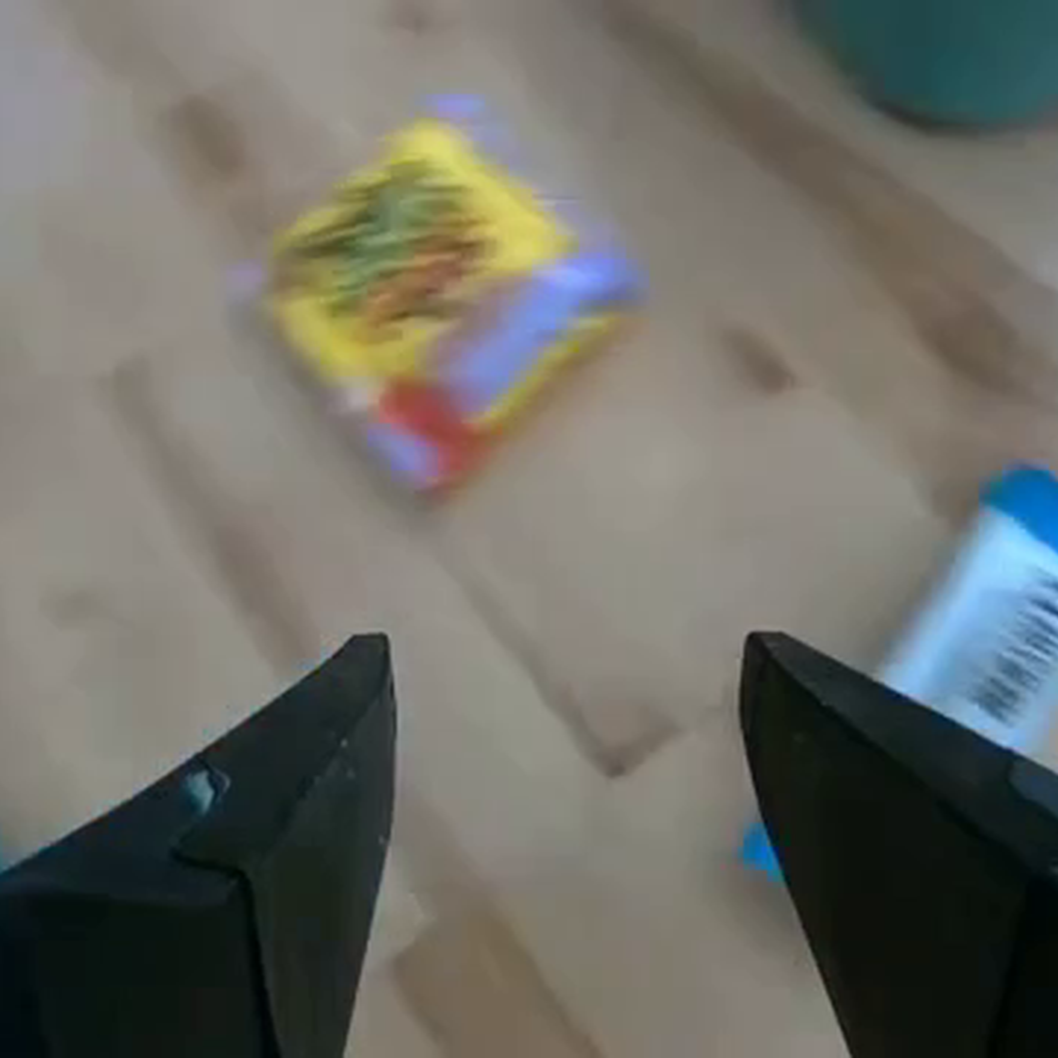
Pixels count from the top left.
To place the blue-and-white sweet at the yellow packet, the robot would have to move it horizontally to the left in the image.
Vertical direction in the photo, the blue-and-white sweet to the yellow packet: up.
